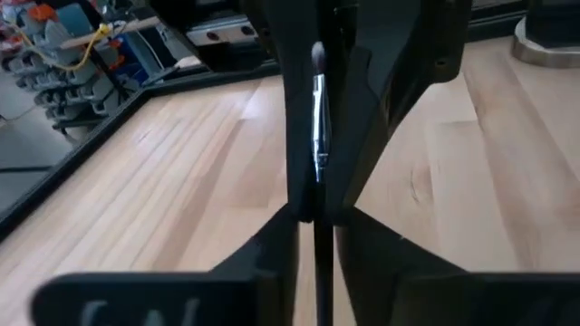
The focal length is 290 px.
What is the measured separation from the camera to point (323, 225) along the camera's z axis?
0.090 metres

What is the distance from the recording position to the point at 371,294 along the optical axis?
2.81 inches

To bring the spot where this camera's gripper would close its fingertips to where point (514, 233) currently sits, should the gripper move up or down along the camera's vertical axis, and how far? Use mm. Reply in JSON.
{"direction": "down", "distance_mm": 25}

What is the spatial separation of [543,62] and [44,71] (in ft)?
10.486

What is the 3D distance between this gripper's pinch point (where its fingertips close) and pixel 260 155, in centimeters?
22.5

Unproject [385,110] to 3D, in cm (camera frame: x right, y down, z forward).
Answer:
(2.8, -1.7, 8.9)

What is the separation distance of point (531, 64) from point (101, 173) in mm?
539

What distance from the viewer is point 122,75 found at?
2716mm

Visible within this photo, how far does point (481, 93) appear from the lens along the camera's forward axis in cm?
29.5

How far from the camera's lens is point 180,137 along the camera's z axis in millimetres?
414

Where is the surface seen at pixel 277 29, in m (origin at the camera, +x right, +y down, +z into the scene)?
(-0.005, -0.045, 0.097)

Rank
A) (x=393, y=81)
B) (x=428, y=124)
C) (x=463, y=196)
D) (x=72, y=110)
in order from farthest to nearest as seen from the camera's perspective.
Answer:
(x=72, y=110), (x=428, y=124), (x=463, y=196), (x=393, y=81)

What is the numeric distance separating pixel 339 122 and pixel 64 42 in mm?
2807

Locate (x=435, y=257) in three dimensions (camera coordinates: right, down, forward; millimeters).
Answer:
(32, 21, 65)

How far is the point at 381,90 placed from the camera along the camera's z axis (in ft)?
0.276

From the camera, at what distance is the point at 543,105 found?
0.851 feet

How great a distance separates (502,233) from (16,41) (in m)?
3.306

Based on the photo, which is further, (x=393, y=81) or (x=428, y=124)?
(x=428, y=124)

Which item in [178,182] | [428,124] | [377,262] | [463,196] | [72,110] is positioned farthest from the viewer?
[72,110]

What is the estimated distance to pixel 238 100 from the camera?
1.460 ft

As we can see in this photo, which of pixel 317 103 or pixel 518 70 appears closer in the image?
pixel 317 103

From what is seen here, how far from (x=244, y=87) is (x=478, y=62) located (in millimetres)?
326

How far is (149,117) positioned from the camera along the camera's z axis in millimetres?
503

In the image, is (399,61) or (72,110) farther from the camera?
(72,110)

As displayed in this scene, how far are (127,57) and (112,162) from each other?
9.299 ft

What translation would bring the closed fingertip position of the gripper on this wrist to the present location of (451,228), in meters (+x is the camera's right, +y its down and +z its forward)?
(0.100, 0.025, 0.092)

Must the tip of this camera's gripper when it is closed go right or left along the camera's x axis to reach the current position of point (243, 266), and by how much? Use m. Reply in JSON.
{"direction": "left", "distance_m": 0.020}
